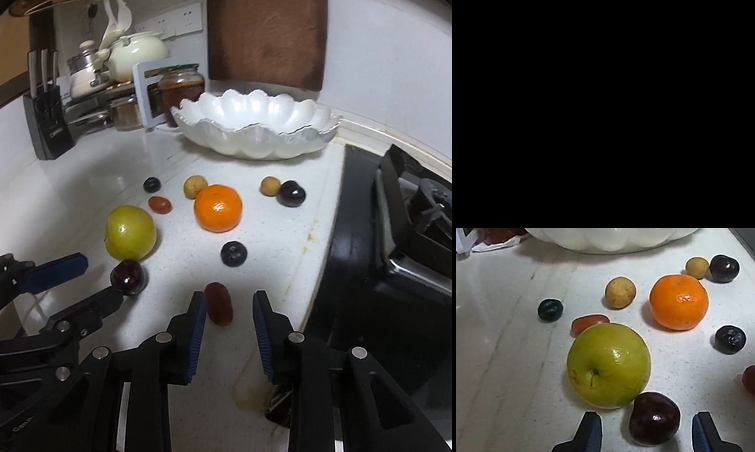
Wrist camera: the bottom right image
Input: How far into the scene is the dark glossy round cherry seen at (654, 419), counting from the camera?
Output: ~14.0 cm
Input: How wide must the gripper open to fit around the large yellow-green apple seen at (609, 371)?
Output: ~4.6 cm
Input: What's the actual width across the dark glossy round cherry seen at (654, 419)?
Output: ~2.6 cm
